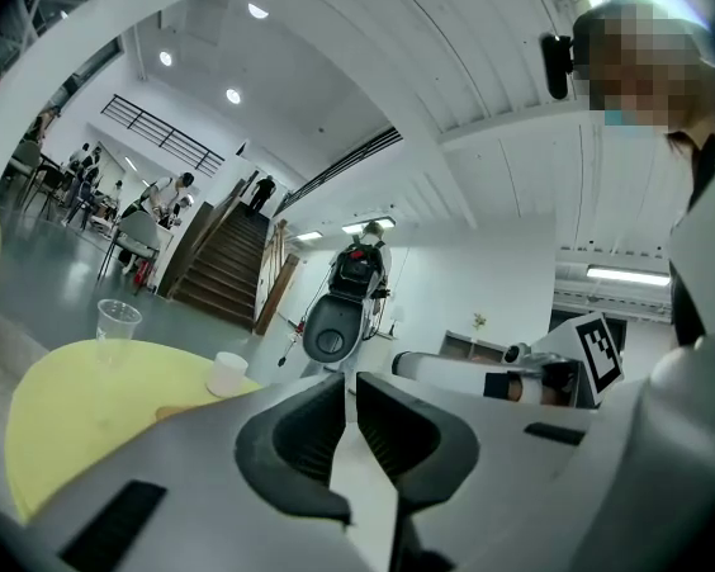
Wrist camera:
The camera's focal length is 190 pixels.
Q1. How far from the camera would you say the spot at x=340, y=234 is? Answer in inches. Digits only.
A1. 177.1

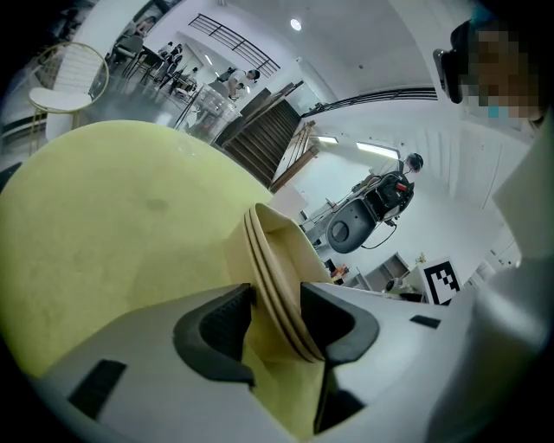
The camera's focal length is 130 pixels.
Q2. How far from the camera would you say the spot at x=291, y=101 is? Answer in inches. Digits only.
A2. 187.4

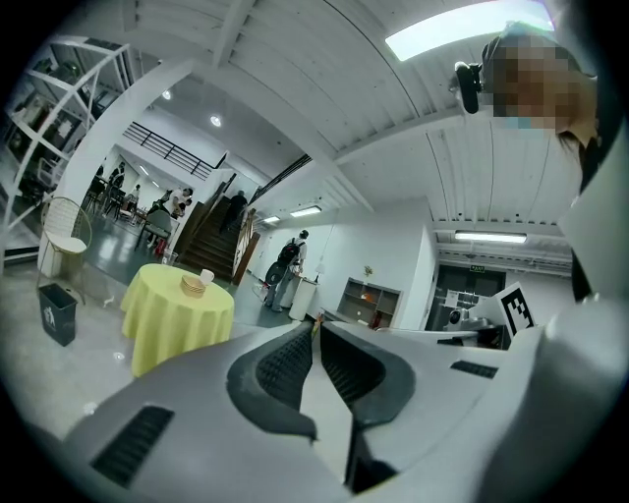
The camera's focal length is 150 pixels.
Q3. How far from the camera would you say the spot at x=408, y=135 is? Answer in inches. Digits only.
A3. 45.5

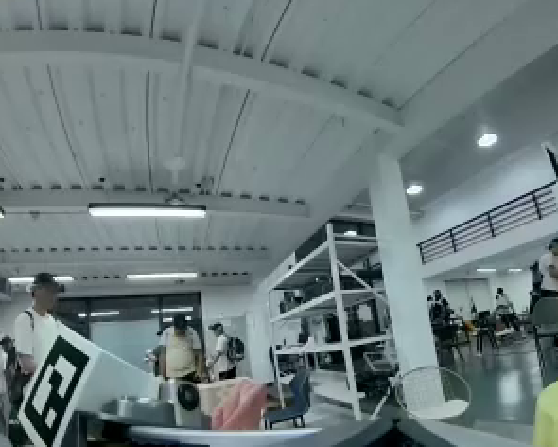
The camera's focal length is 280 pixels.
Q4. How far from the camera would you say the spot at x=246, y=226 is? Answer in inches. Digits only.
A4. 181.2

